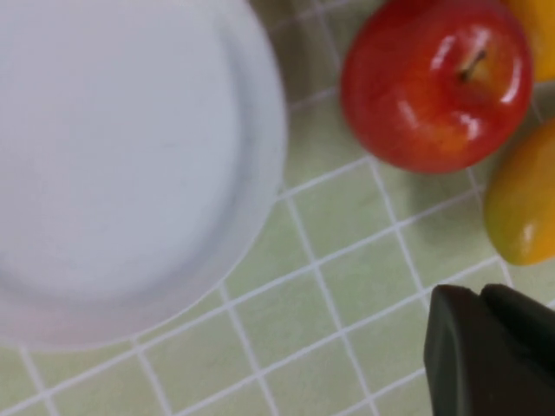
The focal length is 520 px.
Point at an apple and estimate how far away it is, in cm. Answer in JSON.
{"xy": [435, 82], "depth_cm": 20.4}
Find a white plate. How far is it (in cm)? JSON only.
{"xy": [114, 156], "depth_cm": 24.6}
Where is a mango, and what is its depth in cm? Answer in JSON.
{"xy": [520, 204], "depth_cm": 24.1}
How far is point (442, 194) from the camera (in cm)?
27.4
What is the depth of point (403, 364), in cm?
27.8
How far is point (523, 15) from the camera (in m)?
0.230
